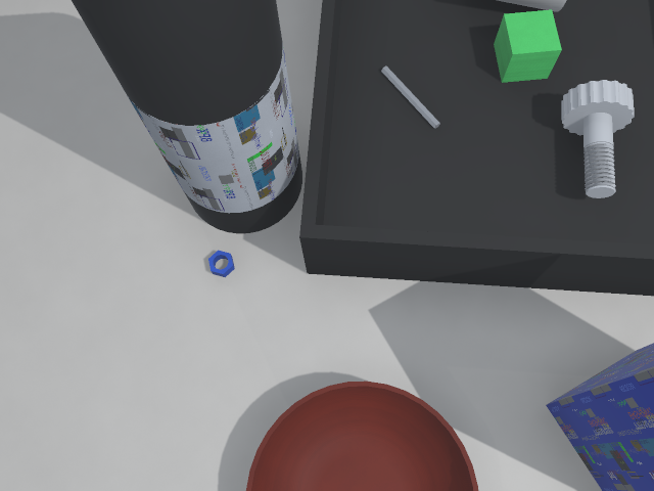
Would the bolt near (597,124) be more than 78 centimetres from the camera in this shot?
no
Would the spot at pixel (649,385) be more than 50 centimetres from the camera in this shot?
no
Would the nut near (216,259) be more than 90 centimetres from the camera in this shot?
no
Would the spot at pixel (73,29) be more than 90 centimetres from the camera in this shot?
no
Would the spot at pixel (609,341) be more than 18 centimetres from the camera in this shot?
yes
